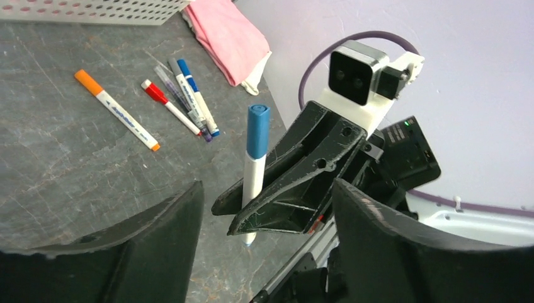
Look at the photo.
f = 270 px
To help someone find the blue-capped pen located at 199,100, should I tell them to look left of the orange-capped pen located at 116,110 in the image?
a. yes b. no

b. no

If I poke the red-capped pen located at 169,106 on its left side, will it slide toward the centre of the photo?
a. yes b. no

a. yes

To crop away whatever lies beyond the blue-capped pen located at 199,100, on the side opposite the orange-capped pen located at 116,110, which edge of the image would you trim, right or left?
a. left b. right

b. right

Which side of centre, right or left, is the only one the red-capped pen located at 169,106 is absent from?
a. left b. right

b. right

